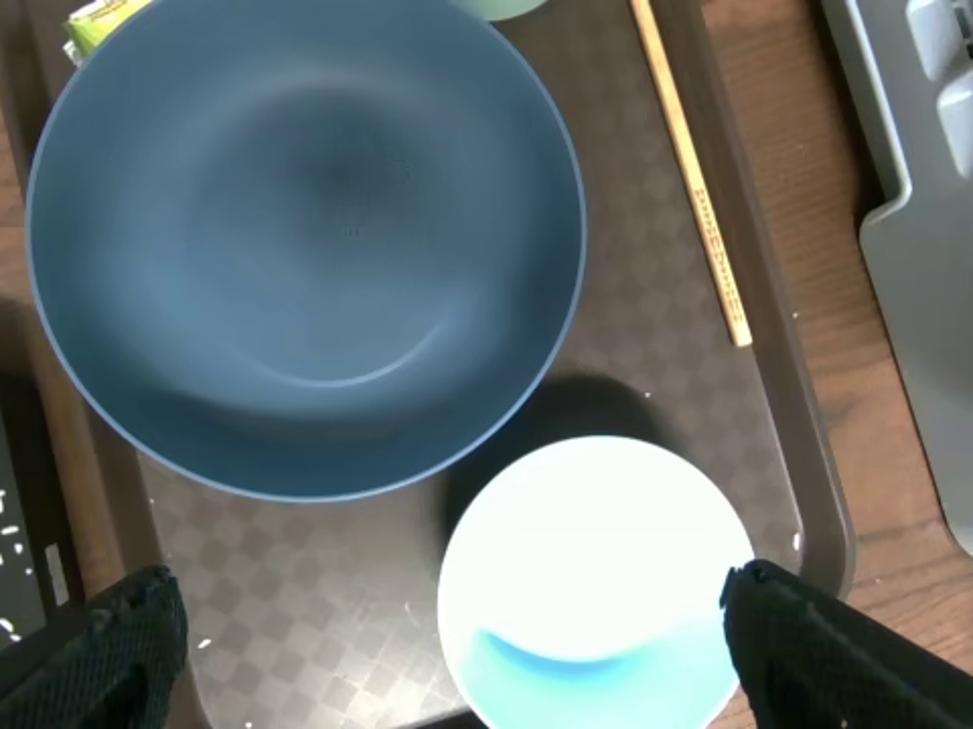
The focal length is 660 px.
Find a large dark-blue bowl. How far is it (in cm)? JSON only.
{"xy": [307, 244], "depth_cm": 28.3}
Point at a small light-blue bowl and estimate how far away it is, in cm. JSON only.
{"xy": [599, 578], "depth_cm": 28.1}
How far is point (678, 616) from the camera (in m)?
0.27
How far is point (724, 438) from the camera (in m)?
0.29
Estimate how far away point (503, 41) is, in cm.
24.8
